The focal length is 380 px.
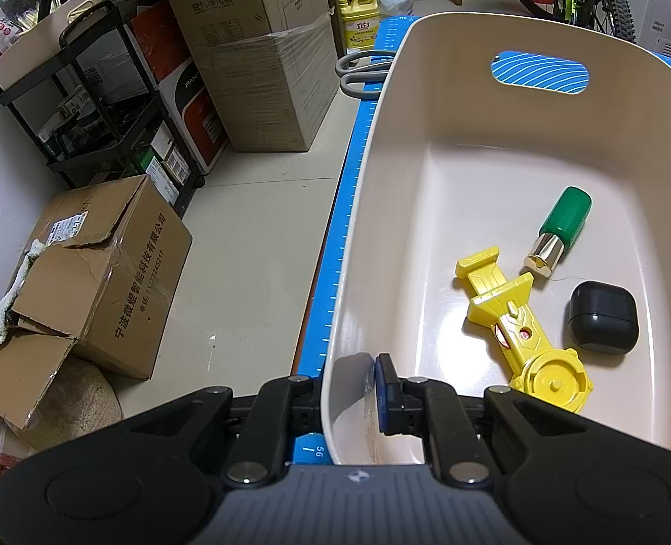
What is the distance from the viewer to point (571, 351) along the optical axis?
0.17m

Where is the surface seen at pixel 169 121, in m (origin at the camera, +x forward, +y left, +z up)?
(0.852, 0.431, 0.384)

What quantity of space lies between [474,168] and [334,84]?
0.94m

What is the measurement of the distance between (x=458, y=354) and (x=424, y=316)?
0.03 m

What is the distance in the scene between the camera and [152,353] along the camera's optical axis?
0.74 m

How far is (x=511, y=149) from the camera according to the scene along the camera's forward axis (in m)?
0.28

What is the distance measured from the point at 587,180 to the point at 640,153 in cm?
5.4

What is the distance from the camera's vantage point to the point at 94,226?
67.1 centimetres

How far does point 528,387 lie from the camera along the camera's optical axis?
0.17 m

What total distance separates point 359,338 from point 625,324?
164 millimetres

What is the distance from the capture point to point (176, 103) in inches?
33.18

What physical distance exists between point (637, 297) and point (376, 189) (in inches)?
7.80

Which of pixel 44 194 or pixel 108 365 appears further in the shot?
pixel 44 194

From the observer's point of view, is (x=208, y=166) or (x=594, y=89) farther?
(x=208, y=166)

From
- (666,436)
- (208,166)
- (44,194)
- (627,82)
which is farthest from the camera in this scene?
(208,166)

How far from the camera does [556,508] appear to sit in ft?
0.14

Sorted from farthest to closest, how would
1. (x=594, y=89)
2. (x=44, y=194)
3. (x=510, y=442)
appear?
(x=44, y=194) > (x=594, y=89) > (x=510, y=442)

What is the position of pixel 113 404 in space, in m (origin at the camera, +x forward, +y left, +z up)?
(0.670, 0.477, -0.277)

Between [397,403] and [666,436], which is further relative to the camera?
[666,436]

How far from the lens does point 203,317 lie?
786 mm

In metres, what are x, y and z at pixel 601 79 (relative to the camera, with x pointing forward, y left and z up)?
(0.207, -0.200, 0.149)

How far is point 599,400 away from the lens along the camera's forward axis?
174 mm

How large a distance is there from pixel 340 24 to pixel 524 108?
1.08 metres
